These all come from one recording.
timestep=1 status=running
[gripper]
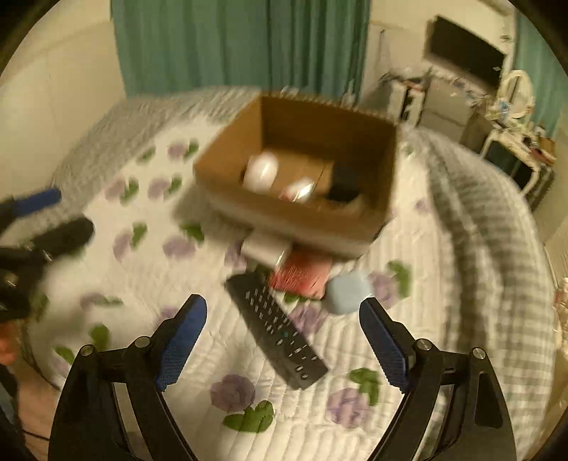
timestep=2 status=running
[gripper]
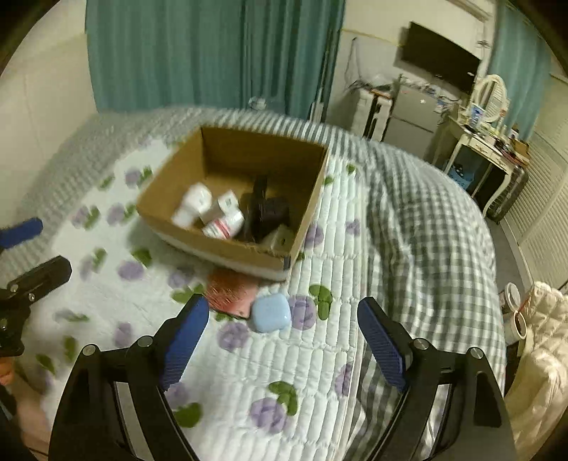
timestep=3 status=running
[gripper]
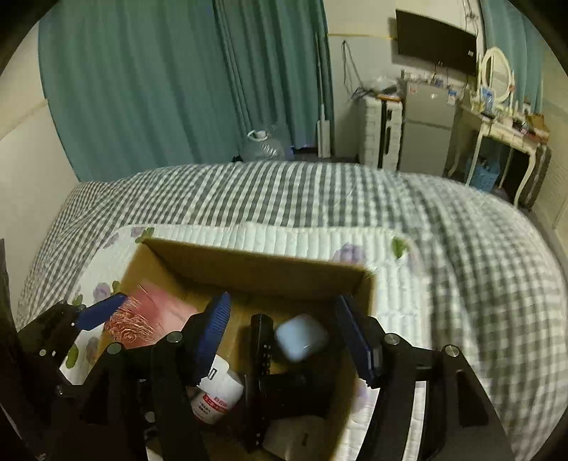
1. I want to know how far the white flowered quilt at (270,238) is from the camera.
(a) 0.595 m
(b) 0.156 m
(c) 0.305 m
c
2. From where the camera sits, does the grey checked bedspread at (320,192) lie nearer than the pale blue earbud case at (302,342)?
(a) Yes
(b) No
b
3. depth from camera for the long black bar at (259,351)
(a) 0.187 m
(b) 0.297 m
a
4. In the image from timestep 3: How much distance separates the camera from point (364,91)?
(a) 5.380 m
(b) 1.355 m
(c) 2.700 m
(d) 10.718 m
b
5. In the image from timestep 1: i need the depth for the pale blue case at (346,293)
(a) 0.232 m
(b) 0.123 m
a
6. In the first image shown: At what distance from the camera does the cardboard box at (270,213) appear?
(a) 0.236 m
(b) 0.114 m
a
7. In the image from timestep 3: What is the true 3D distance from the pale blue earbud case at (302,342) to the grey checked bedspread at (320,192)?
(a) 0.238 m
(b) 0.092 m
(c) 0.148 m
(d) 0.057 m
a
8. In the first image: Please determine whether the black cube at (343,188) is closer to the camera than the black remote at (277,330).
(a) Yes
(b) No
b
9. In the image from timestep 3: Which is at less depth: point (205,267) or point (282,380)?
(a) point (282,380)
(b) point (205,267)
a
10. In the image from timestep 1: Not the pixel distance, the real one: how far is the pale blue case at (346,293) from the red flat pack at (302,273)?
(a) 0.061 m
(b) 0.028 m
a
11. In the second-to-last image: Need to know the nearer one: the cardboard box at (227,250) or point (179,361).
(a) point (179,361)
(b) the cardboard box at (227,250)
a
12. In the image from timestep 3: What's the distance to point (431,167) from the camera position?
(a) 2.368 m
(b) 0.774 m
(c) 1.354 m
c
